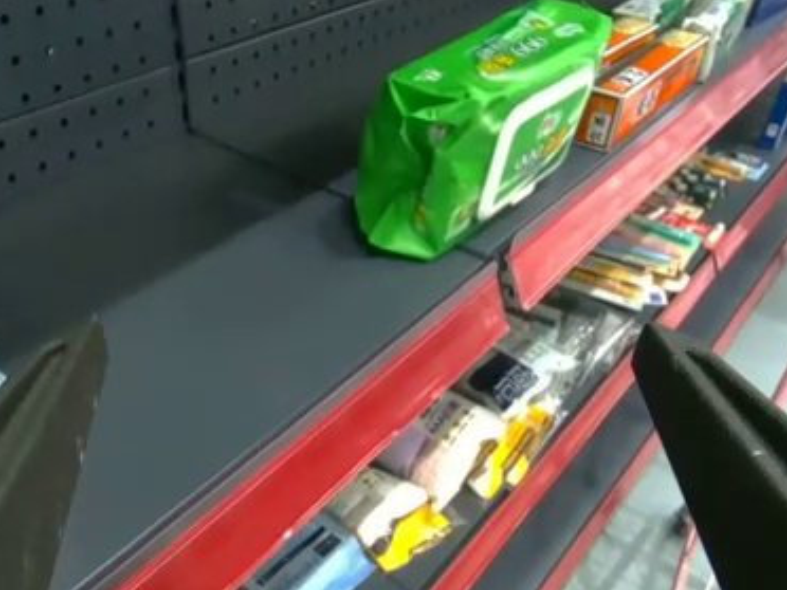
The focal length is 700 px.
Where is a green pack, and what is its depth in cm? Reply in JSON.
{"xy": [477, 111], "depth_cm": 37.2}
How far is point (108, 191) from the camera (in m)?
0.52
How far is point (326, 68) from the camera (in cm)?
69.2
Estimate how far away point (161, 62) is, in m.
0.56
